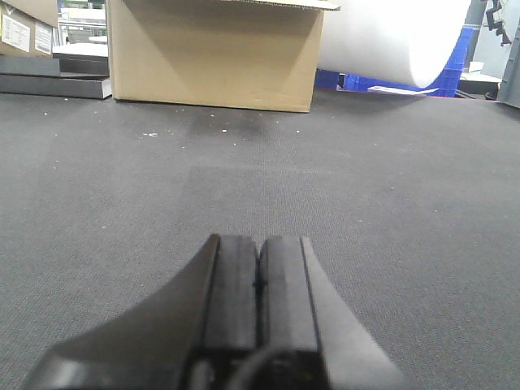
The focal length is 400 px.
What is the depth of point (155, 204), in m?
0.446
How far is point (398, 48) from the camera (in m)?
0.976
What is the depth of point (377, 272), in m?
0.359
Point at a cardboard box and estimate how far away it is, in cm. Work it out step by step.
Location: (228, 53)
Edges: (110, 56), (318, 56)
Size in pixels = 318 − 110 = 208 px
True size ≈ 43.7 cm
Depth = focal length × true size ÷ size in pixels = 400 × 43.7 ÷ 208 = 84.0 cm
